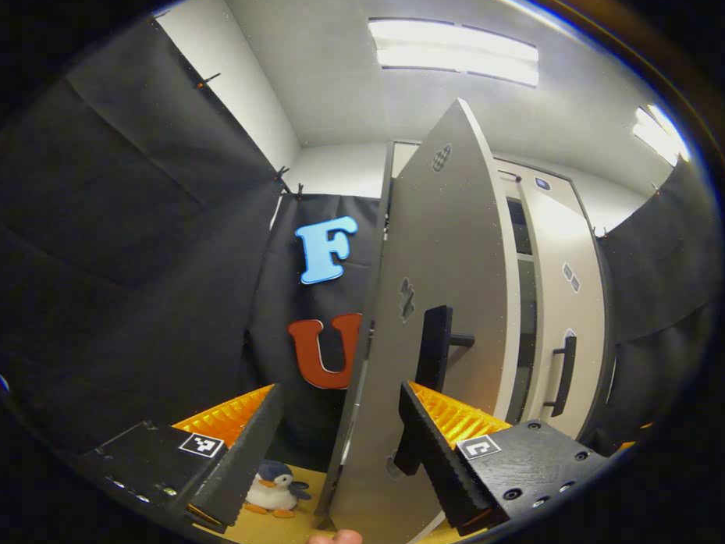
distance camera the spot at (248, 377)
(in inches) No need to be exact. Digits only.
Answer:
27
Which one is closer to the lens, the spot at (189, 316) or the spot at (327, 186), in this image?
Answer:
spot at (189, 316)
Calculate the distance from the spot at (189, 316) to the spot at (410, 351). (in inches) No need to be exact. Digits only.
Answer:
22
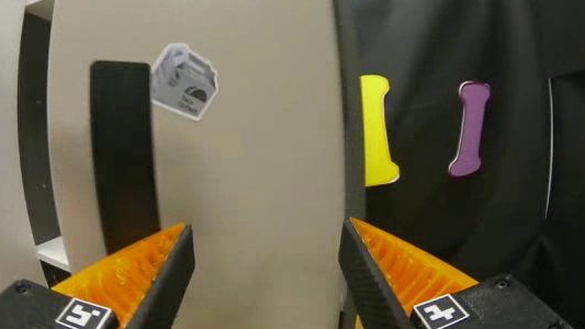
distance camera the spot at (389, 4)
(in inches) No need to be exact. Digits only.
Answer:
26
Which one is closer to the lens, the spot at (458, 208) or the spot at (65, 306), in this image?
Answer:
spot at (65, 306)
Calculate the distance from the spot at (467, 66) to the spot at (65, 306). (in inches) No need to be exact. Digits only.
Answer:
35
